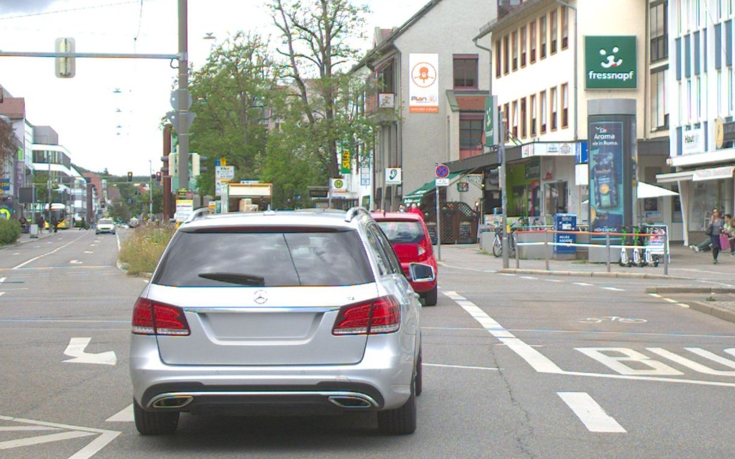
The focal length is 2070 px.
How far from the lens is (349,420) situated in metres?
12.4

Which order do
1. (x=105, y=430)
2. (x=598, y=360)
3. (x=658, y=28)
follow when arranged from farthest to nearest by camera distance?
(x=658, y=28) > (x=598, y=360) > (x=105, y=430)

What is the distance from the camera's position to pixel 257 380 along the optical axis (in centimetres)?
1213

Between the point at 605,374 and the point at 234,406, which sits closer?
the point at 234,406

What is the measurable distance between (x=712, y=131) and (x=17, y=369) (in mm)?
54055

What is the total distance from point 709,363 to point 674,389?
10.6ft

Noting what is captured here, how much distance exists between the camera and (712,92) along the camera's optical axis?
235 feet

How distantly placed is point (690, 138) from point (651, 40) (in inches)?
200

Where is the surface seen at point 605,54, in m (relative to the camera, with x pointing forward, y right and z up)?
(77.20, 8.89, 6.49)

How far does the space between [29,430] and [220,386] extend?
2407 millimetres

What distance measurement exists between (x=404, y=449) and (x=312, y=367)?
1.09m

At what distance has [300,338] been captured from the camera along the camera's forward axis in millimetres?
12328

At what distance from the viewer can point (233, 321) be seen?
40.4 feet

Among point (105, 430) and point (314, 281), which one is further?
point (105, 430)

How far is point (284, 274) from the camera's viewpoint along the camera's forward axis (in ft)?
40.4

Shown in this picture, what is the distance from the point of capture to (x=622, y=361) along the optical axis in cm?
2025

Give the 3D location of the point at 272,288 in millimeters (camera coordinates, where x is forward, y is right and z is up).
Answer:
(12286, -561, -348)

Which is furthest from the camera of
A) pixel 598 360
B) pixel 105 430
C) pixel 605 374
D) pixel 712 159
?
pixel 712 159

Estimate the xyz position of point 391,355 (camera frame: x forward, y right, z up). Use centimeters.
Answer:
(1227, 14, -74)

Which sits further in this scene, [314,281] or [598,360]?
[598,360]

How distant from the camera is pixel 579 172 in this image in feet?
259

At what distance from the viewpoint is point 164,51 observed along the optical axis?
175ft

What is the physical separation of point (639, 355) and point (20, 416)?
830 cm
